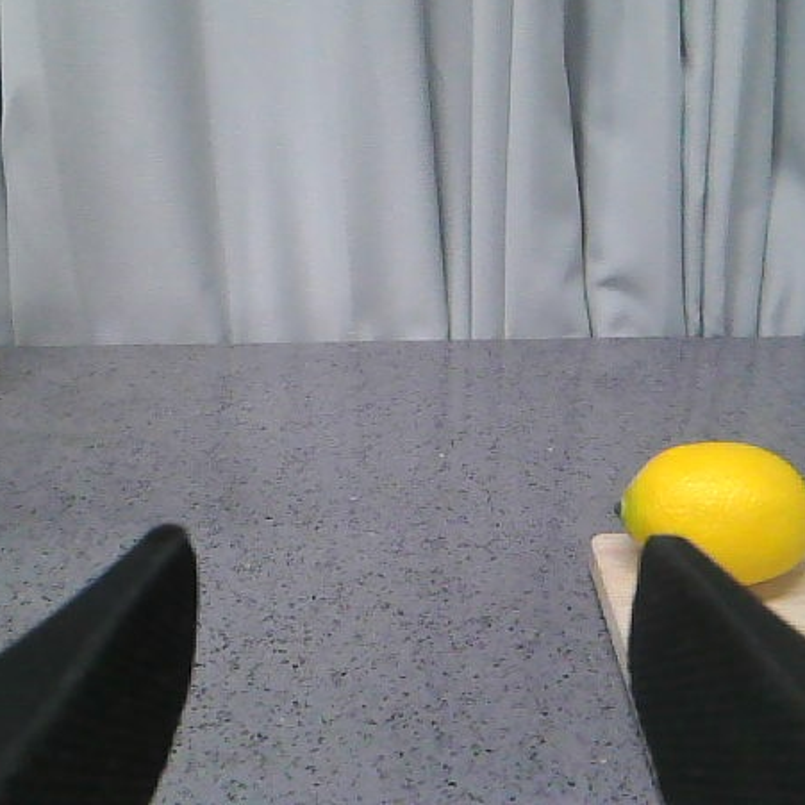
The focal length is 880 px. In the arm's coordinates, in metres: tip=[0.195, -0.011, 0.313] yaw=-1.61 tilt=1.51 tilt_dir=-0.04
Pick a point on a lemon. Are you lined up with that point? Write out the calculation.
Lemon: at (730, 497)
Spot straight below the gripper: below the picture
Offset right in the picture: about 0.146 m
Offset up in the picture: about 0.239 m
Picture right, in the arm's axes = (cos(yaw), sin(yaw)) = (cos(-1.61), sin(-1.61)) = (-0.039, -0.999)
Picture up, in the arm's axes = (-sin(yaw), cos(yaw)) = (0.999, -0.039)
Move = offset right * picture right + offset up * picture up = 0.146 * (-0.039, -0.999) + 0.239 * (0.999, -0.039) = (0.233, -0.155) m
Goal = tip + move = (0.195, -0.011) + (0.233, -0.155) = (0.428, -0.166) m
Distance to move = sqrt(0.233^2 + (-0.155)^2) = 0.280 m
Lined up (within 0.02 m)? 0.280 >= 0.02, so no
